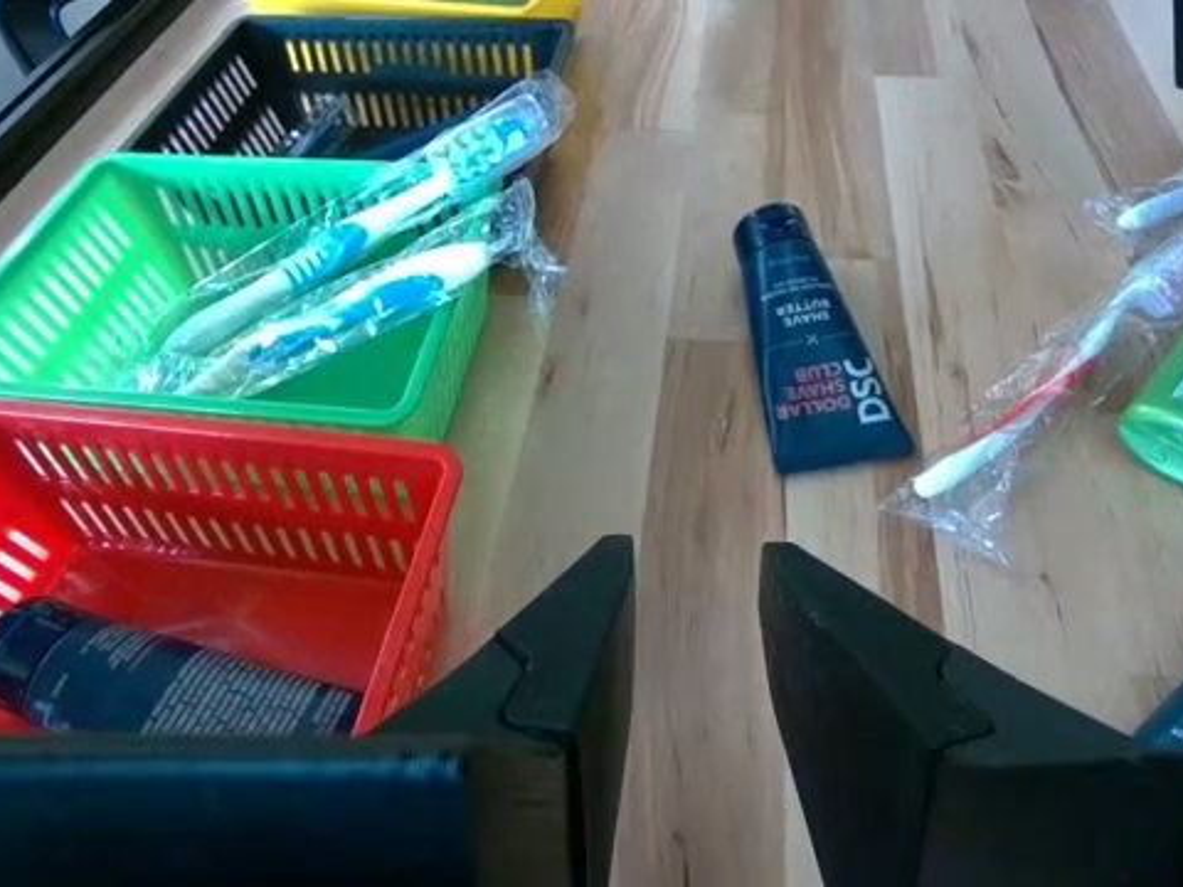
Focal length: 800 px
* **the dark tube seen at (831, 420)_width:** 37 millimetres
* **camera range to the dark tube seen at (831, 420):** 259 millimetres
